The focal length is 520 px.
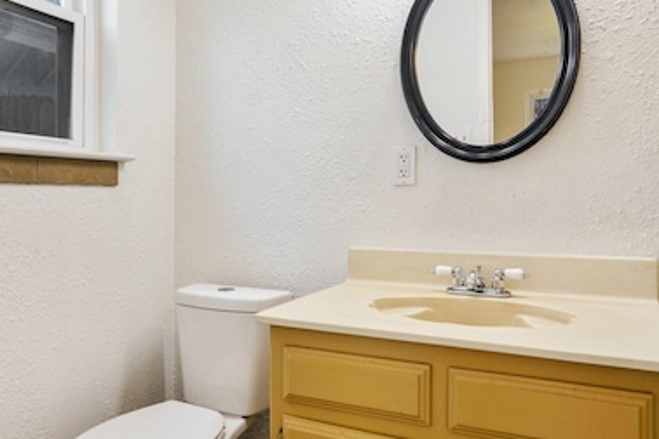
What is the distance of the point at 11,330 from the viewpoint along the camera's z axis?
1368 mm

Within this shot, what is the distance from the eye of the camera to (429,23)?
1.57m

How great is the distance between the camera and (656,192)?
4.51 feet

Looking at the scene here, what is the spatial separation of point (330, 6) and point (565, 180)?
92cm

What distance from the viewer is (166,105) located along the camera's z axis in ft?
6.33

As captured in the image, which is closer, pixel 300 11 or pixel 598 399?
pixel 598 399

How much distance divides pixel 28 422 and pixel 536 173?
1.58m

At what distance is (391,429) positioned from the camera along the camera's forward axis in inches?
43.8

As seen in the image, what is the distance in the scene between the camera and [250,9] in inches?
72.0

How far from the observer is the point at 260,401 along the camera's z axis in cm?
163

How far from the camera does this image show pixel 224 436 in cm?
145

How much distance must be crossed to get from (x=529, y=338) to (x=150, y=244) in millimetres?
1349

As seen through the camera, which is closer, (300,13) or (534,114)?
(534,114)

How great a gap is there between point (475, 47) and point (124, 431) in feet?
4.81

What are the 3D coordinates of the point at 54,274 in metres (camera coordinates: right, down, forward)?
(-0.81, 0.16, 1.50)

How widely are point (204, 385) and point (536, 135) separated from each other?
1255 millimetres

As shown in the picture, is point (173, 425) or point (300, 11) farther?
point (300, 11)

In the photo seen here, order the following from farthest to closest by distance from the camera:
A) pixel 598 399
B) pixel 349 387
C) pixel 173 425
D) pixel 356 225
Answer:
pixel 356 225 > pixel 173 425 > pixel 349 387 > pixel 598 399

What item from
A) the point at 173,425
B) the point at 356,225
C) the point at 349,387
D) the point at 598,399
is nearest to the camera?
the point at 598,399

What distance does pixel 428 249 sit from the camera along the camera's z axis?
160 centimetres

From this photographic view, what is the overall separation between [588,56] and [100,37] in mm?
1529

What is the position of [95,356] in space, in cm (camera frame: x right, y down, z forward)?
(-75, 44, 164)

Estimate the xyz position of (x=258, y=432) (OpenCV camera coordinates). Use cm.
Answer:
(-26, 76, 187)
